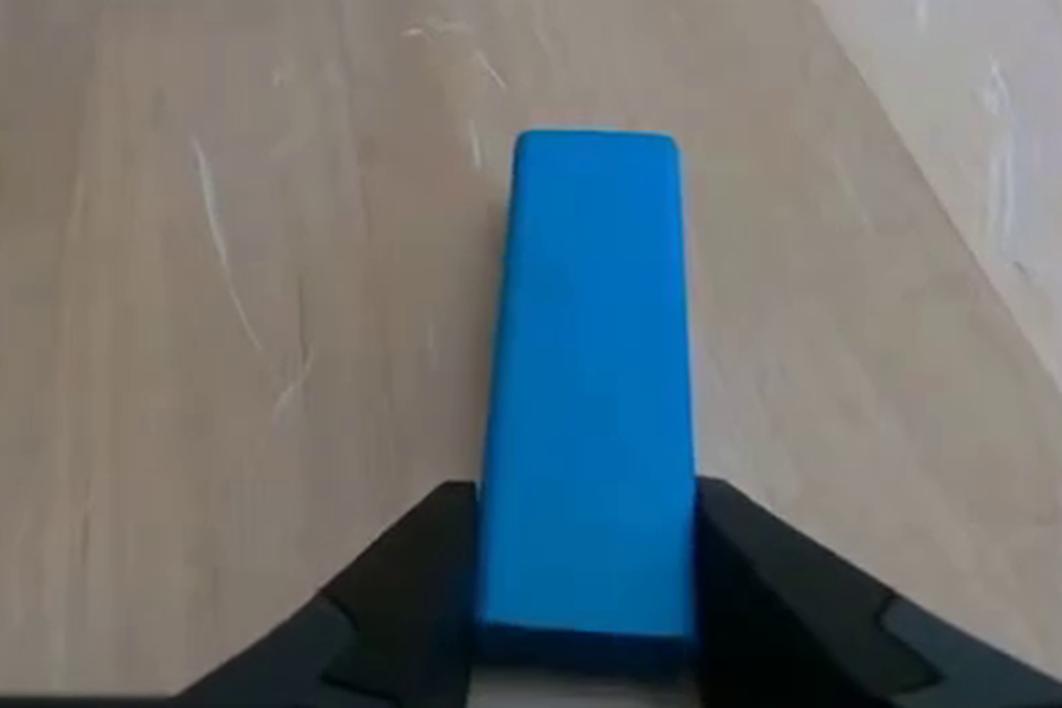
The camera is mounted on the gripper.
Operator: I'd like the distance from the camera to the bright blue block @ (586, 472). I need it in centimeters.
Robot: It's roughly 10 centimeters from the lens.
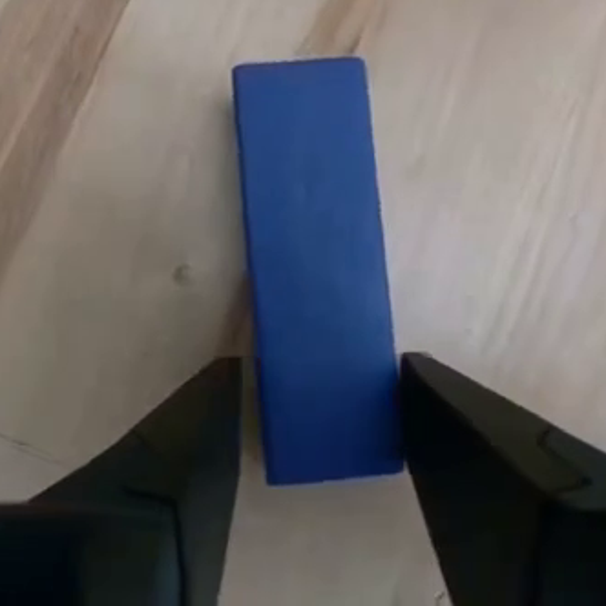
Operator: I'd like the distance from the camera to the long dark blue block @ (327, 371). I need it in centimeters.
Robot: It's roughly 10 centimeters from the lens.
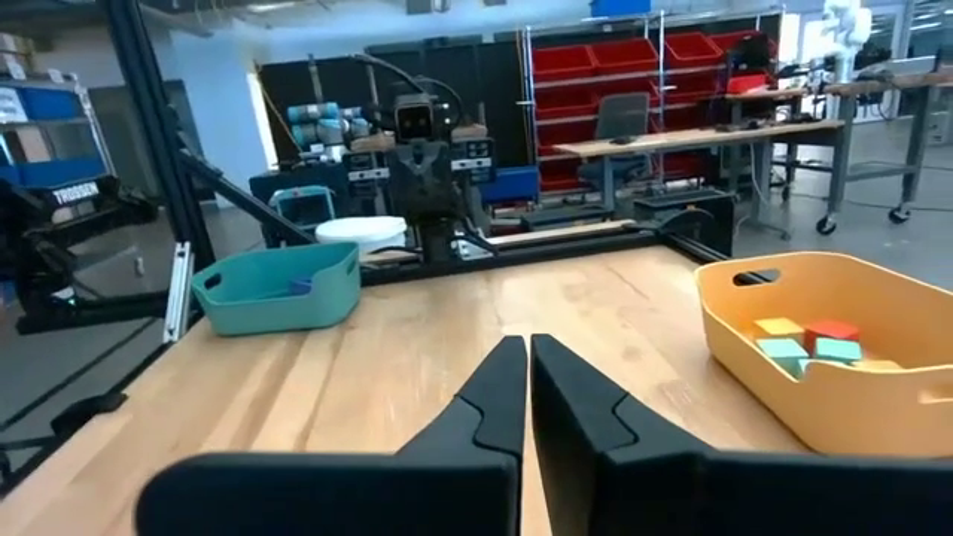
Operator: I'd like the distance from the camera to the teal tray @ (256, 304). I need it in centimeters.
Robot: It's roughly 60 centimeters from the lens.
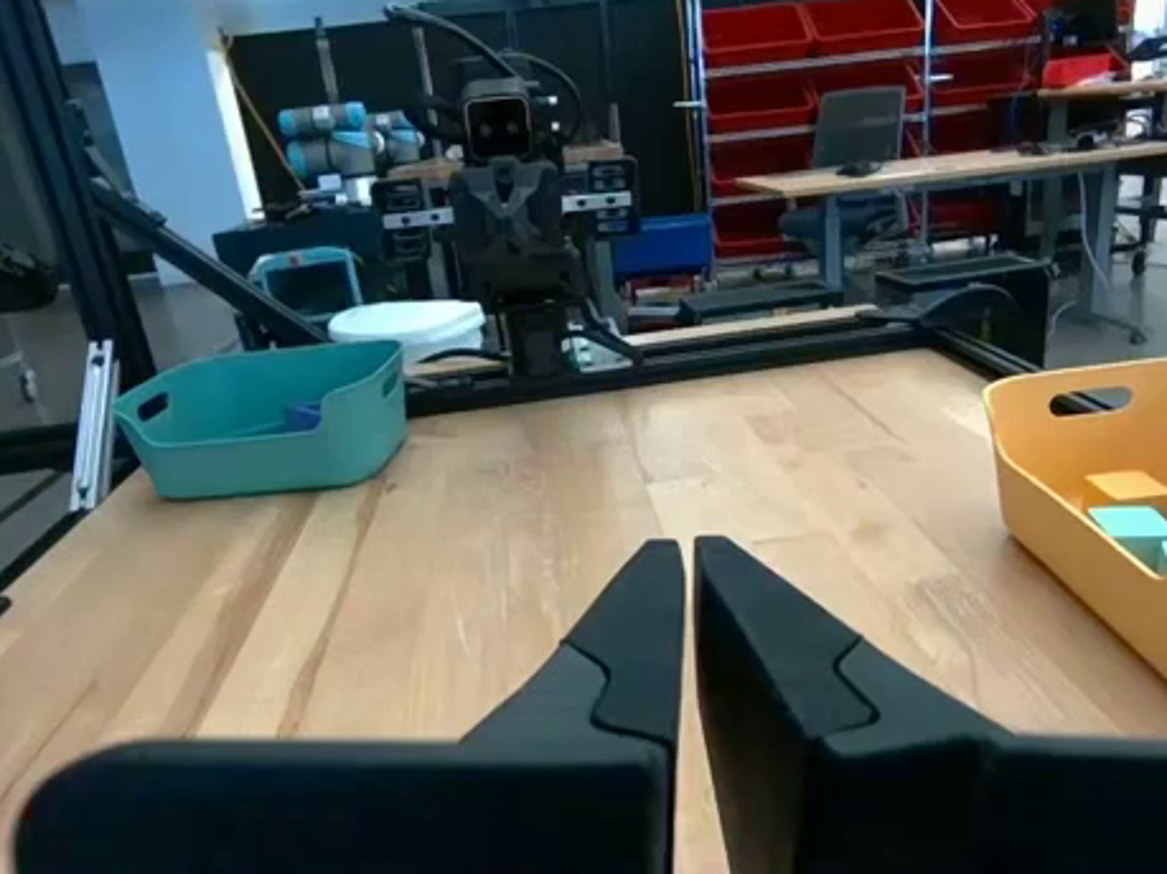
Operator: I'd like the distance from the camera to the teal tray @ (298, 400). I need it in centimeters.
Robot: It's roughly 70 centimeters from the lens.
